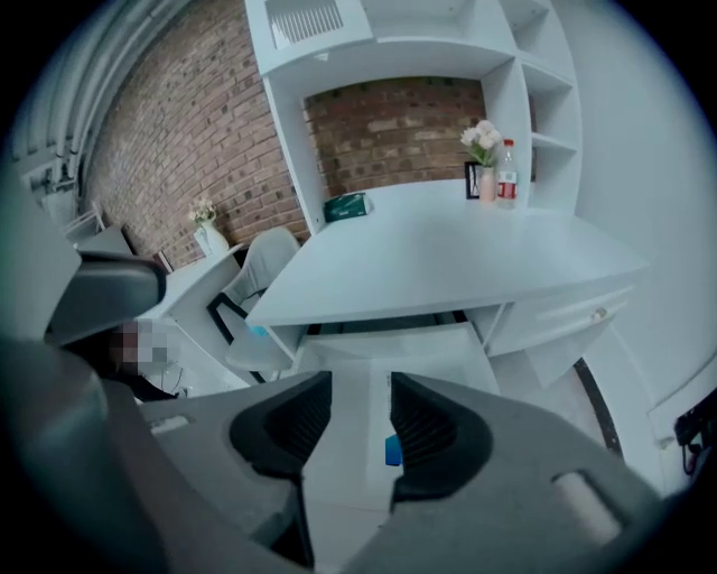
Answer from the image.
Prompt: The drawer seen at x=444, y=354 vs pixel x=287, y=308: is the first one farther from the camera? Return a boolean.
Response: true

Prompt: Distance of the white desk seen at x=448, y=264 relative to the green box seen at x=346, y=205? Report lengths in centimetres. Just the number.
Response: 46

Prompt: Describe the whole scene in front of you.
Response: I'm facing a white desk with shelves above it, set against a brick wall, and a drawer beneath the desktop is pulled open. On the desk are a green box, a vase of pale flowers and a bottle with a red cap. To the left there is a light-coloured chair and another white surface with a vase of flowers on it.

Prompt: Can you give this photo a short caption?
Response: White desk with an open drawer

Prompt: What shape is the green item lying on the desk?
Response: It is a rectangular box shape.

